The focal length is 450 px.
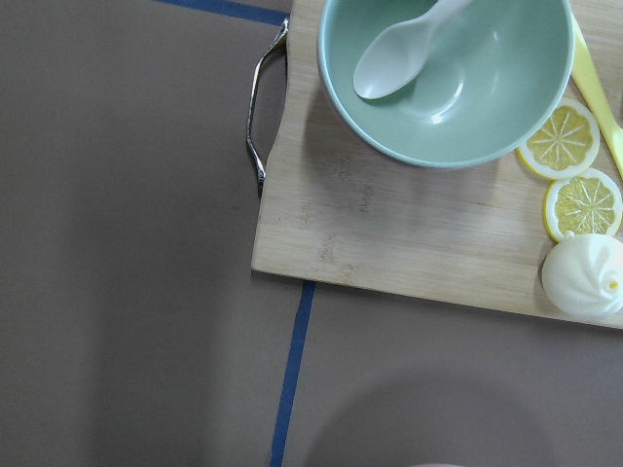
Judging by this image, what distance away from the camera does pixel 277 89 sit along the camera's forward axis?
316mm

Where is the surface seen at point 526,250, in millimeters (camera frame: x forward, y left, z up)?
(318, -151, -13)

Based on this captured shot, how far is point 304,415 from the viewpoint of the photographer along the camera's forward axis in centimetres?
32.7

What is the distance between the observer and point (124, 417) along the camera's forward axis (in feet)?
1.057

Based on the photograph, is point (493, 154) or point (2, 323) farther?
point (2, 323)

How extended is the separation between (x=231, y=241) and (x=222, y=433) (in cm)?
13.9

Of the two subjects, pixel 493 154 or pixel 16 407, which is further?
pixel 16 407

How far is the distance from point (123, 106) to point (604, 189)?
343 millimetres

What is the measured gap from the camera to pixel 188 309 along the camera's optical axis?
1.051ft

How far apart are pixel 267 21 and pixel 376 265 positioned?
7.31 inches

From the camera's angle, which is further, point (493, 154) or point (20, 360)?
point (20, 360)

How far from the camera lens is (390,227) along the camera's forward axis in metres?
0.313

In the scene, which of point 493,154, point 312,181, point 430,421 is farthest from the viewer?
point 430,421

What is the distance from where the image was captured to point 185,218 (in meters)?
0.318

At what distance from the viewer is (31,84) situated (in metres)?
0.309

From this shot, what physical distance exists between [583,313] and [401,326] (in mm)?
120

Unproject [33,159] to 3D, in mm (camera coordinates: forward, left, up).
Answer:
(311, 193, 51)

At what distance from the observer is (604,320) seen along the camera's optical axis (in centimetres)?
32.2

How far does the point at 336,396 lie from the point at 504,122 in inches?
8.54

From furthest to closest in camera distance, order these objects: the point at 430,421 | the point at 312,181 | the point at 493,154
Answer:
the point at 430,421 > the point at 312,181 > the point at 493,154

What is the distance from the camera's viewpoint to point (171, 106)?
0.313 meters

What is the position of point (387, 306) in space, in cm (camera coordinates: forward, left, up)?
(32.5, -5.4, -5.4)

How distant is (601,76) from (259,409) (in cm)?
33.9
